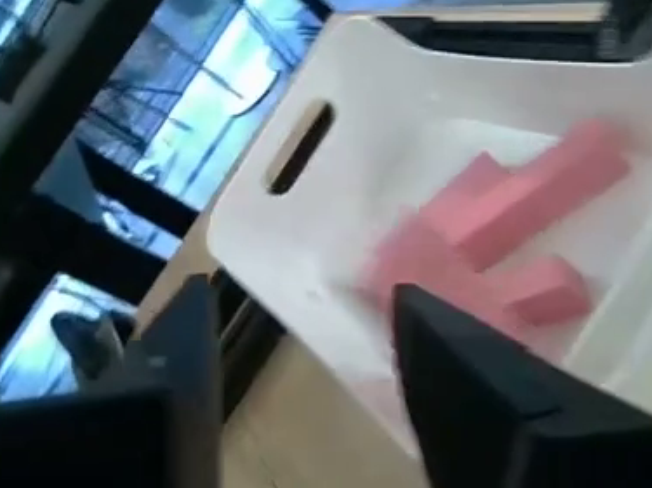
(1) Measure the pink block at pixel <579, 167> for me, longest side. Tell me briefly.
Solution: I make the pink block at pixel <579, 167> about 8 centimeters.
(2) What's the distance from my viewpoint to the pink block at pixel <579, 167>? Tell me briefly.
Solution: Depth: 22 centimeters.
